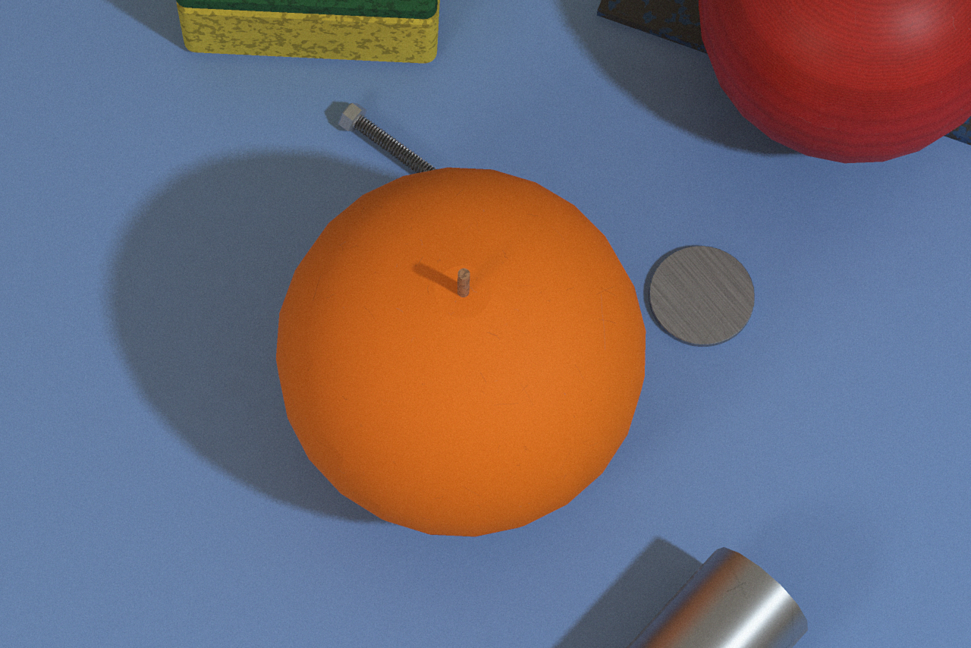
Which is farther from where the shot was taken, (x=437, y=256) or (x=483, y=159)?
(x=483, y=159)

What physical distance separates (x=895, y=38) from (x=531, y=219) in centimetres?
9.2

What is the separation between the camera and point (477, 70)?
648 mm

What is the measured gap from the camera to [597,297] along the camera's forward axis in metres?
0.558

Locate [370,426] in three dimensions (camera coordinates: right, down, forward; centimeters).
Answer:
(-2.4, 2.1, 55.1)

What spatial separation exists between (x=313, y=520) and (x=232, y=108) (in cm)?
10.6

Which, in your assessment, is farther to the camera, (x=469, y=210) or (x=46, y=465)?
(x=46, y=465)

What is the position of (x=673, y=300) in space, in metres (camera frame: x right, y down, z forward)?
(0.044, -0.005, 0.626)

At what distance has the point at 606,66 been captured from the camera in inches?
25.56

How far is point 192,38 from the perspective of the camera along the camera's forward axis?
63.9 cm

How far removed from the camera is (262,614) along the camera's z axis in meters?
0.600

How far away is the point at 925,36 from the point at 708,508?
0.388ft

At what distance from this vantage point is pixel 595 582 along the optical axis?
60.4cm

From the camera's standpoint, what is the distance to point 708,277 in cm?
62.8

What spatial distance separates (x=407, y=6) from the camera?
2.033 feet

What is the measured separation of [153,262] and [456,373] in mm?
114
